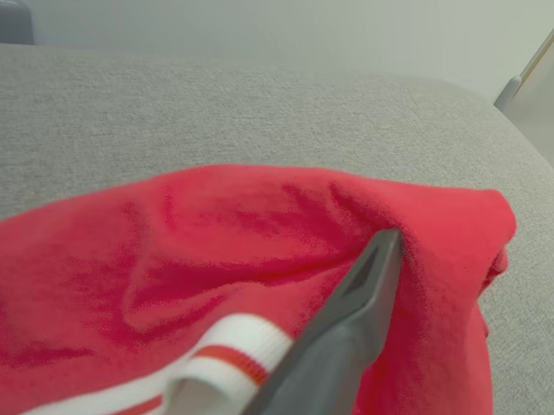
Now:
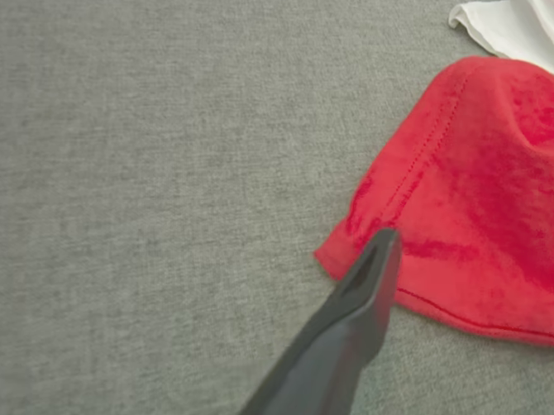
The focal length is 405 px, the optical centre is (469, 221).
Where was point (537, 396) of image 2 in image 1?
out of view
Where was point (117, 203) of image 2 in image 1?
out of view
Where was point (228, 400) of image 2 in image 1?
out of view
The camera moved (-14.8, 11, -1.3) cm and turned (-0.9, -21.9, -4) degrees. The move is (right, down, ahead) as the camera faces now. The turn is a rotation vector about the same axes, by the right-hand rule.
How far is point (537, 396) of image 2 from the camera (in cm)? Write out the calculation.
In image 1: out of view, so can't triangulate
Depth by eye ≈ 12.7 cm
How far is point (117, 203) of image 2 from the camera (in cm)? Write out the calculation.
In image 1: out of view, so can't triangulate
Depth by eye ≈ 11.8 cm
